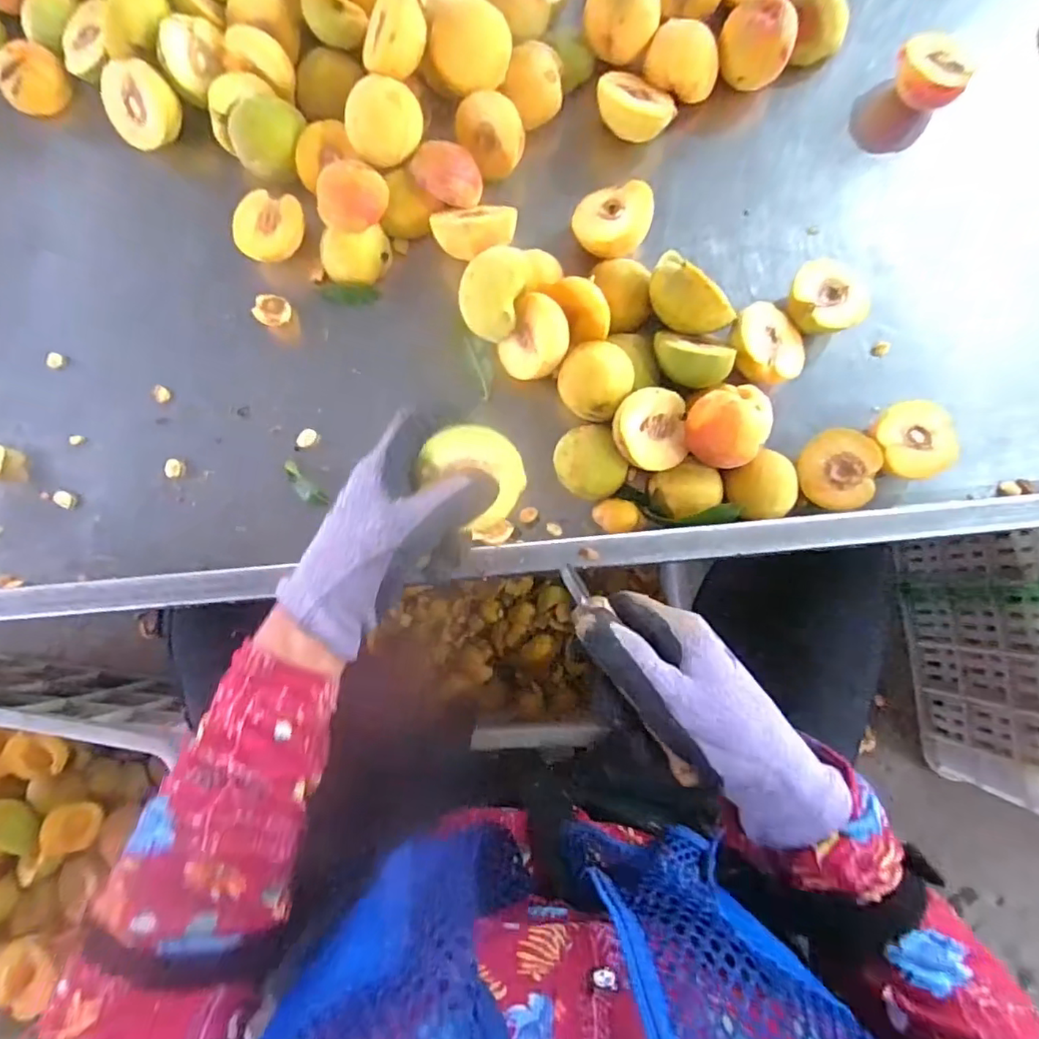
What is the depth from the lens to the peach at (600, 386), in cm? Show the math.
Opposite edges: (598, 340), (598, 423)
Physical size parallel to the image plane ≈ 6.1 cm
Size in the image = 423 − 340 = 83 px
Focal length ≈ 580 px
Distance from the camera = focal length × physical size ÷ size in the image = 580 × 6.1 ÷ 83 = 42.6 cm
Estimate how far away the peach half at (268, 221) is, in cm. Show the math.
Opposite edges: (231, 226), (305, 226)
Physical size parallel to the image plane ≈ 6.0 cm
Size in the image = 305 − 231 = 74 px
Distance from the camera = focal length × physical size ÷ size in the image = 580 × 6.0 ÷ 74 = 47.0 cm
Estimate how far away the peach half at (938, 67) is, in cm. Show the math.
Opposite edges: (895, 72), (973, 72)
Physical size parallel to the image plane ≈ 6.3 cm
Size in the image = 973 − 895 = 78 px
Distance from the camera = focal length × physical size ÷ size in the image = 580 × 6.3 ÷ 78 = 46.8 cm
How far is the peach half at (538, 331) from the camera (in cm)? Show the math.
Opposite edges: (533, 291), (533, 381)
Physical size parallel to the image plane ≈ 6.8 cm
Size in the image = 381 − 291 = 90 px
Distance from the camera = focal length × physical size ÷ size in the image = 580 × 6.8 ÷ 90 = 43.8 cm
